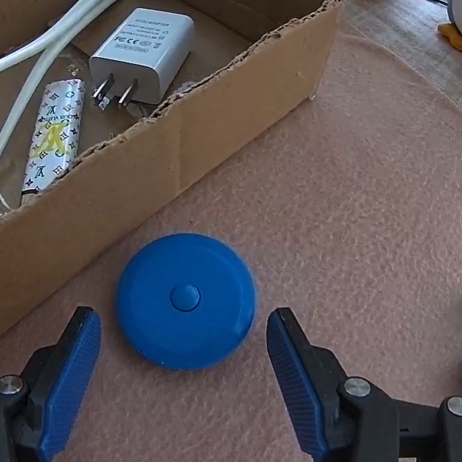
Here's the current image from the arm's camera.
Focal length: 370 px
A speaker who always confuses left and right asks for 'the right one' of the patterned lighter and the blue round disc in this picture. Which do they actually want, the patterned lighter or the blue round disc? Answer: the patterned lighter
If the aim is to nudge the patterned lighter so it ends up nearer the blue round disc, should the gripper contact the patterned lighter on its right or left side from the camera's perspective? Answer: left
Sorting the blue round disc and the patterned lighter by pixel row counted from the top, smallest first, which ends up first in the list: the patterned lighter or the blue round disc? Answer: the patterned lighter
